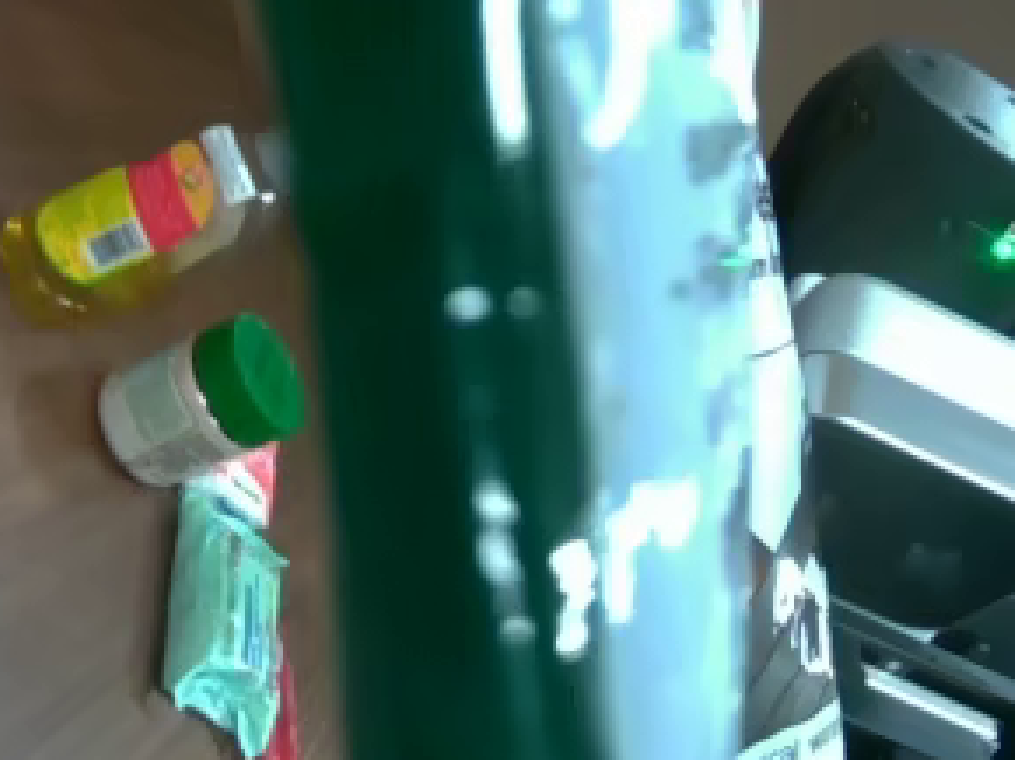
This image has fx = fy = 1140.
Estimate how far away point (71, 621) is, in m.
0.479
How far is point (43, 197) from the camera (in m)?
0.577
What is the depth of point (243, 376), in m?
0.543
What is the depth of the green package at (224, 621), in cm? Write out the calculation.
Real span ≈ 5.5 cm
Edge pixels: (170, 617), (275, 626)
Span in pixels = √((275 − 170)² + (626 − 617)²) = 105 px
Depth = focal length × real span / span in pixels = 1140 × 5.5 / 105 = 59.7 cm
